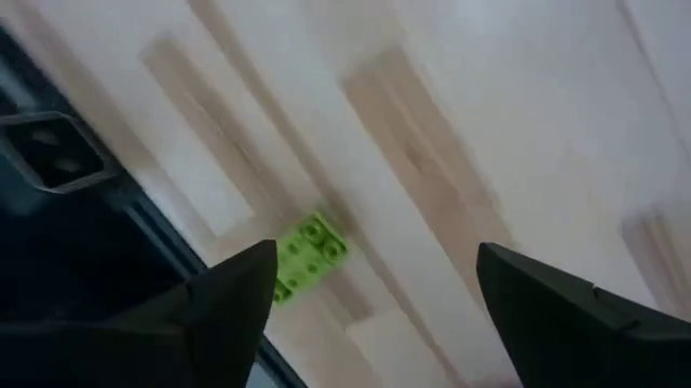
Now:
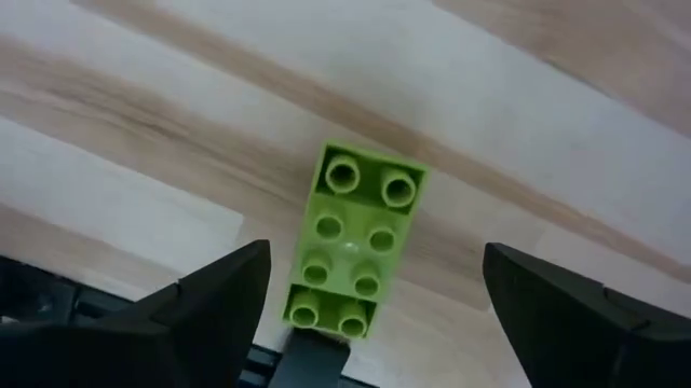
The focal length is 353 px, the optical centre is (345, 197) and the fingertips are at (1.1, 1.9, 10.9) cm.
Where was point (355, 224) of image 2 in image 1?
[305, 254]
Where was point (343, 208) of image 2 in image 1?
[304, 245]
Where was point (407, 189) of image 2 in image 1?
[337, 254]
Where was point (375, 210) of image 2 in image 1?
[318, 255]
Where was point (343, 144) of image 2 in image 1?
[321, 217]
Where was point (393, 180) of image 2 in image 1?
[331, 245]
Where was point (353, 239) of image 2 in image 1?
[300, 261]
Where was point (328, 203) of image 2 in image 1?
[299, 240]
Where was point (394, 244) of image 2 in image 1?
[317, 273]
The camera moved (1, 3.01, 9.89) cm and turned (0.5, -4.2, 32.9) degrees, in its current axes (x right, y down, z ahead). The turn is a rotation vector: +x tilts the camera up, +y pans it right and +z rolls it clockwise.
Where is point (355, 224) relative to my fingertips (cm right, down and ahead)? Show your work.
Match in image 1: (305, 254)
Lens distortion: small
Corrected for the turn = (305, 254) rotated by (-0.5, 4.2, -32.9) degrees = (368, 262)
Disparity in y = 262 − 224 = 38 px
Pixels from centre = 262 − 197 = 65 px
Depth = (focal length × move down − pixels from centre × move ahead) ÷ disparity = (353 × 3.01 − 65 × 9.89) ÷ 38 = (1062.53 − 642.85) ÷ 38 = 419.68 ÷ 38 = 11.0 cm
Right of the camera = (x − centre x) × depth ÷ focal length = (355 − 345) × 11.0 ÷ 353 = 0.3 cm
Down from the camera = (y − centre y) × depth ÷ focal length = (224 − 197) × 11.0 ÷ 353 = 0.8 cm
Offset = (right, down, depth) − fingertips = (0.3, 0.8, 11.0) − (1.1, 1.9, 10.9) = (-0.8, -1.1, 0.1) cm
Would closing now pinch that exact spot? yes
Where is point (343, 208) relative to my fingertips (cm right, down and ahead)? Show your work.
Match in image 1: (304, 245)
Lens distortion: small
Corrected for the turn = (304, 245) rotated by (-0.5, 4.2, -32.9) degrees = (362, 255)
Disparity in y = 255 − 208 = 47 px
Pixels from centre = 255 − 197 = 58 px
Depth = (focal length × move down − pixels from centre × move ahead) ÷ disparity = (353 × 3.01 − 58 × 9.89) ÷ 47 = (1062.53 − 573.62) ÷ 47 = 488.91 ÷ 47 = 10.4 cm
Right of the camera = (x − centre x) × depth ÷ focal length = (343 − 345) × 10.4 ÷ 353 = -0.1 cm
Down from the camera = (y − centre y) × depth ÷ focal length = (208 − 197) × 10.4 ÷ 353 = 0.3 cm
Offset = (right, down, depth) − fingertips = (-0.1, 0.3, 10.4) − (1.1, 1.9, 10.9) = (-1.2, -1.6, -0.5) cm
Would closing now pinch that exact spot? maybe
